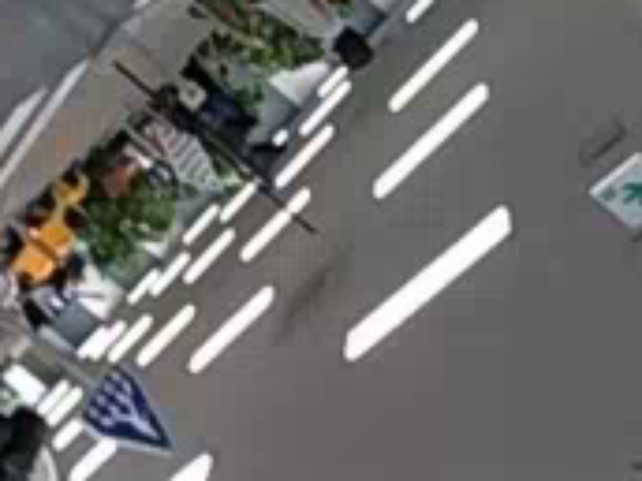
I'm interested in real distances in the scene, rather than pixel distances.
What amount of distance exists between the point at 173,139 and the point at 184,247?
157.4 cm

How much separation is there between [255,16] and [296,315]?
13.570 ft

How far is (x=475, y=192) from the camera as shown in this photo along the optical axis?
5.302 m

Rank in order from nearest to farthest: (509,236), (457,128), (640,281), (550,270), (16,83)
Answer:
1. (640,281)
2. (550,270)
3. (509,236)
4. (16,83)
5. (457,128)

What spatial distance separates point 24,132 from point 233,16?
10.834 feet

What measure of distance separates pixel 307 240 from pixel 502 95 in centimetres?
240.2

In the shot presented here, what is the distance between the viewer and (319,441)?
14.662 feet

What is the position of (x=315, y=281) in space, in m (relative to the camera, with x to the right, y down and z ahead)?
(-0.079, 0.333, 6.797)

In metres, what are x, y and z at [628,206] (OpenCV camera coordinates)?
(1.132, -0.134, 3.324)

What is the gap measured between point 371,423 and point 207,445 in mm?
2166

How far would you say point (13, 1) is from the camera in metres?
3.798

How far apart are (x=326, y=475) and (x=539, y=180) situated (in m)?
1.926

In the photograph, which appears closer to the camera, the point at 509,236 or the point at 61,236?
the point at 509,236

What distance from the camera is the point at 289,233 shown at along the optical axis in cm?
894.9

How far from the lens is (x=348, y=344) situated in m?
5.169

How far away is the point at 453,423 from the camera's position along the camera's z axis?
139.84 inches

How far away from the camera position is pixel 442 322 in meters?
4.341

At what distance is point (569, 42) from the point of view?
594.8 centimetres

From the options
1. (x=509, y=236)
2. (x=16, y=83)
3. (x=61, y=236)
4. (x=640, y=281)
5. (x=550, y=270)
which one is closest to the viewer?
(x=640, y=281)

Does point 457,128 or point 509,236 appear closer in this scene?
point 509,236

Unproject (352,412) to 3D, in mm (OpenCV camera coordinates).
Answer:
(140, 899, 4410)

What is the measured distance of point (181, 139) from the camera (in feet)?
37.488

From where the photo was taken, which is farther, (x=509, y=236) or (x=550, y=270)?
(x=509, y=236)
